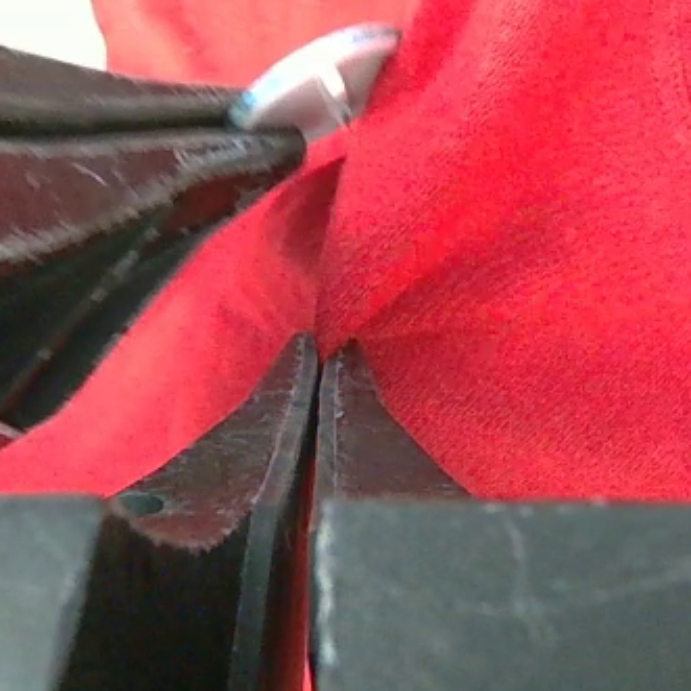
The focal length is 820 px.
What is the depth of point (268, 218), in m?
0.208
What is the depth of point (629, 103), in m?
0.159
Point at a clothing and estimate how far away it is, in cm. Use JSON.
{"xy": [671, 134], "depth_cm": 16.2}
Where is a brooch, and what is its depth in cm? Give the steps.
Position in the image: (316, 76)
Edges: (244, 129), (395, 45)
Apparent size = sqrt((395 - 244)**2 + (129 - 45)**2) = 173 px
Actual size ~ 3.3 cm
Depth = focal length * actual size / apparent size = 820 * 3.3 / 173 = 15.6 cm
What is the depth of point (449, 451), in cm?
16.1
